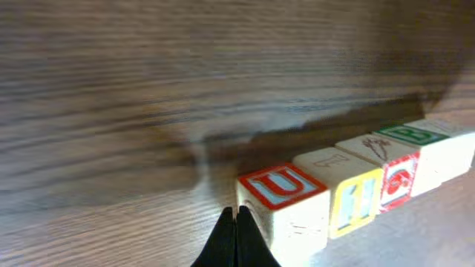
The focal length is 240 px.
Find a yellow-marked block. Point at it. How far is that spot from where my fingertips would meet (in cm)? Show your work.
Where the fingertips would meet: pixel (235, 219), depth ≈ 9.5 cm
Yellow-marked block: pixel (352, 177), depth ≈ 10.5 cm
Forward = object depth - fingertip depth = 10.5 - 9.5 = 1.0 cm
Right of the fingertips ≈ 5.1 cm
Down from the fingertips ≈ -1.5 cm
Straight-line distance = sqrt(forward^2 + right^2 + down^2) = sqrt(1.0^2 + 5.1^2 + (-1.5)^2) = 5.4 cm
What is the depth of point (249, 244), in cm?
6.6
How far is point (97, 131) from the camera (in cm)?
8.3
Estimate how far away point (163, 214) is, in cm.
10.3
